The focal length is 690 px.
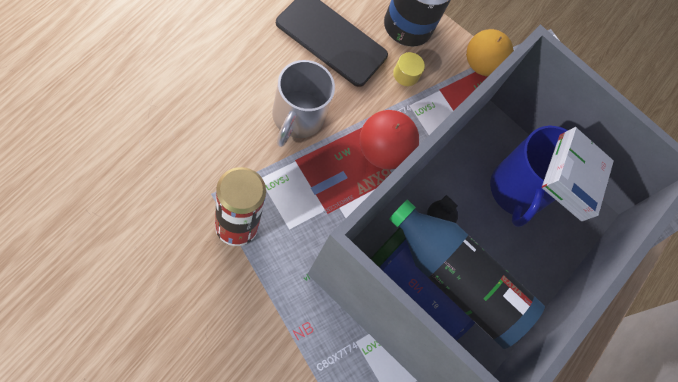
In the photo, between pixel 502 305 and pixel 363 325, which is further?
pixel 363 325

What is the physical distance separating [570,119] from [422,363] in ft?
1.228

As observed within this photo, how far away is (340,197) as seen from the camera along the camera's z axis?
2.953ft

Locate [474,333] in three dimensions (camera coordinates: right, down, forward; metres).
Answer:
(0.170, 0.178, 0.865)

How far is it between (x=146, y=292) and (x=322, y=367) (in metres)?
0.225

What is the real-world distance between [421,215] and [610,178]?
12.58 inches

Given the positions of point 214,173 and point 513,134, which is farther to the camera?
point 513,134

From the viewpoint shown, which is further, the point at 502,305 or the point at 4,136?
the point at 4,136

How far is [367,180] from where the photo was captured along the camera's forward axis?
91.5 cm

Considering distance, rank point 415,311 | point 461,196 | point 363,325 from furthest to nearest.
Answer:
point 461,196, point 363,325, point 415,311

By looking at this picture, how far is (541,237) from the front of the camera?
928 mm

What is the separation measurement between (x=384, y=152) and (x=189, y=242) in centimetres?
26.5

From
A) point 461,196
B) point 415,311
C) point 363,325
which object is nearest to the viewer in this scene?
point 415,311

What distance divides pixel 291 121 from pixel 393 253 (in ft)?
0.671

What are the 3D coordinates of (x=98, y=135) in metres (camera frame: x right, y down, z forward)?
(-0.302, -0.070, 0.872)

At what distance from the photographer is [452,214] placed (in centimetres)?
87.5

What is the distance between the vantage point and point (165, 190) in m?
0.862

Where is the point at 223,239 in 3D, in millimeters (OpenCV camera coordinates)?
(-139, 58, 837)

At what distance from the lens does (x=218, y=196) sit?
2.408 ft

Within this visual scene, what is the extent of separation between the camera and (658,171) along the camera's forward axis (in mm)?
853

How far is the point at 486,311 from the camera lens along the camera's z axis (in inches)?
28.68

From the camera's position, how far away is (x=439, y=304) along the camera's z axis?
786 millimetres

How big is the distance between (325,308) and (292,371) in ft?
0.277
